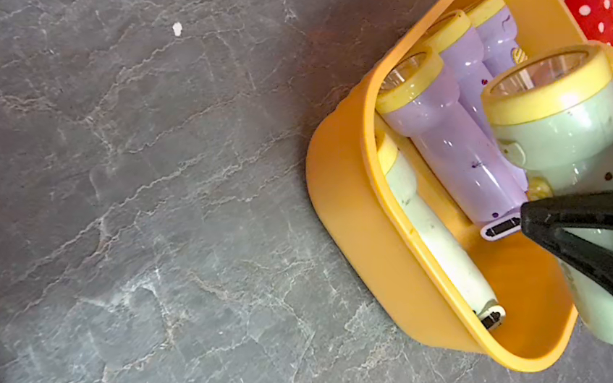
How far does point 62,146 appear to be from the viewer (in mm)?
199

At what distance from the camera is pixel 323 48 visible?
309 millimetres

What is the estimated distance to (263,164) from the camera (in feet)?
0.857

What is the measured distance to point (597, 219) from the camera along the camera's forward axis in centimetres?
20.0

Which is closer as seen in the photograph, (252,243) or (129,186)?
(129,186)

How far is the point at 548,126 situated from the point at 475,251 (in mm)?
161

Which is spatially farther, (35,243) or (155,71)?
(155,71)

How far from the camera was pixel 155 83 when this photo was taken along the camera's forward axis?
23.2cm

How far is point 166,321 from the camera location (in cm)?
21.1

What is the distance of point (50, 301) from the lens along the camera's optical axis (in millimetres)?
184

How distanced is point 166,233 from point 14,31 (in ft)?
0.350

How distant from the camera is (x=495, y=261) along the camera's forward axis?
332 millimetres

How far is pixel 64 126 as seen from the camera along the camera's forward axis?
20.1cm

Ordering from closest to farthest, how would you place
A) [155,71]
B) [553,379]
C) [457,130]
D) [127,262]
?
[127,262] → [155,71] → [457,130] → [553,379]

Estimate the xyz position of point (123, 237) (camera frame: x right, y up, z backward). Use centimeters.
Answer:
(-8.2, -1.9, -20.7)

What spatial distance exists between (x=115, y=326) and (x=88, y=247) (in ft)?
0.109

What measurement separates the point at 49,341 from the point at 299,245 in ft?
0.428

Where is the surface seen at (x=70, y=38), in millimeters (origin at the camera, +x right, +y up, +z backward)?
(-109, 66, -211)

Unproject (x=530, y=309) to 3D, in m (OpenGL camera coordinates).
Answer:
(0.120, -0.060, -0.290)

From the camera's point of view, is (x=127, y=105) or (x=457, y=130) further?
(x=457, y=130)

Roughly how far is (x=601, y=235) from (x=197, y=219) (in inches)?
6.61

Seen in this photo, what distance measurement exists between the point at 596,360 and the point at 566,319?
0.176 metres

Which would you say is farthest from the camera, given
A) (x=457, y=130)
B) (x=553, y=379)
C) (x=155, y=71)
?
(x=553, y=379)
